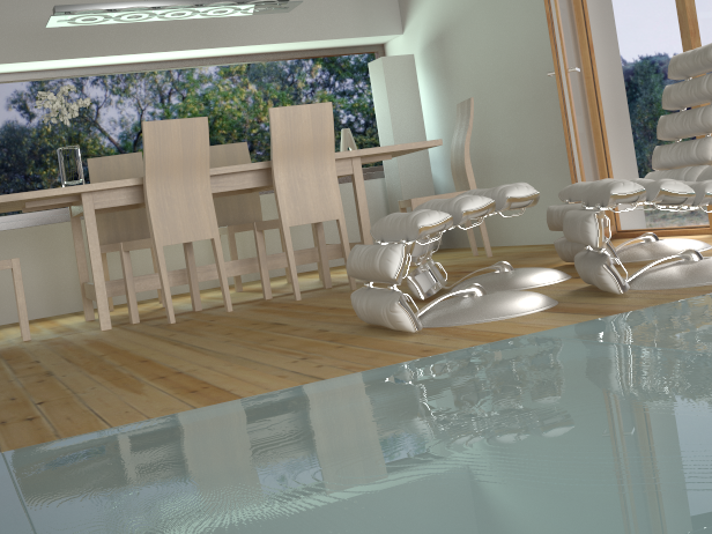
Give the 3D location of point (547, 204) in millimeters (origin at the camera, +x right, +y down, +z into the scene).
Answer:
(1273, -419, 6763)

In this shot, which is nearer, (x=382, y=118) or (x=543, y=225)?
(x=543, y=225)

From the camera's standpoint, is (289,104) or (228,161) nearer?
(228,161)

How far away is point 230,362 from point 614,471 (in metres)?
2.02

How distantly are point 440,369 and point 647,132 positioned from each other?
18.0m

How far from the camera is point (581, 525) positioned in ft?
4.29

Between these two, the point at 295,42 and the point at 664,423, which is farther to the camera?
the point at 295,42

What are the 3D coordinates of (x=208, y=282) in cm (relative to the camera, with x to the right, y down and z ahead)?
(-109, 11, 769)

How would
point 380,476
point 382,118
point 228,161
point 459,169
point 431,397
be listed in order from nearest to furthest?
point 380,476 < point 431,397 < point 459,169 < point 228,161 < point 382,118

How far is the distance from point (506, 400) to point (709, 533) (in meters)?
0.91

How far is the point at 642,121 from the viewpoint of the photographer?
64.0 feet

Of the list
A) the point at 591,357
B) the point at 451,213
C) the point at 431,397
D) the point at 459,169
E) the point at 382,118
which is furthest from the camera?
the point at 382,118

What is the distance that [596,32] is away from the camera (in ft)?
21.0

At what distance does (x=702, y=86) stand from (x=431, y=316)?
2112mm

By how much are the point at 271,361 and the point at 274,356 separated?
0.32ft

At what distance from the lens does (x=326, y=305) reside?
15.9 ft

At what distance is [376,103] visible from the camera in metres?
7.99

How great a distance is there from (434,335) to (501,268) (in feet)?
4.17

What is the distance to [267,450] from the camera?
2016 millimetres

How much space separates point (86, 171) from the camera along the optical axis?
306 inches

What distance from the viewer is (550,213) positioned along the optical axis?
4942 mm

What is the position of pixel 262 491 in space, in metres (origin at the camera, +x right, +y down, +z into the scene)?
(-0.15, 0.37, 1.72)

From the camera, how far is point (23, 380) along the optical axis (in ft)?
12.3
